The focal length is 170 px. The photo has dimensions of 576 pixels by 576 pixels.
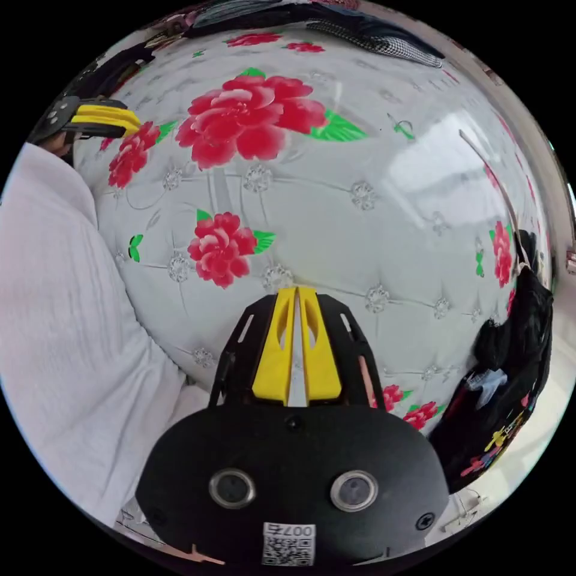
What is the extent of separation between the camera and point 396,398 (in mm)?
150

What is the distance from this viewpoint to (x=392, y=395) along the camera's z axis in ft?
0.487

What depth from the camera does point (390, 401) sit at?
15.1cm
